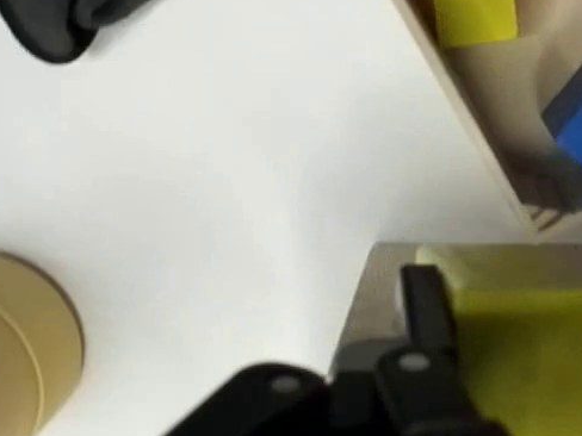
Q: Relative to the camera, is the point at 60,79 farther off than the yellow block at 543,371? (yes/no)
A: Yes.
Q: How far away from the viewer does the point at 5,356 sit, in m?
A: 0.365 m.
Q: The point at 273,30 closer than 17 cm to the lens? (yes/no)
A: No.
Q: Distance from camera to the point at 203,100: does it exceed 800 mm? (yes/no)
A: No.
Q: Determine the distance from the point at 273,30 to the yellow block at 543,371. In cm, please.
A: 25.8 cm.
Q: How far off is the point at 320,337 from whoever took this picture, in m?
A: 0.408 m.
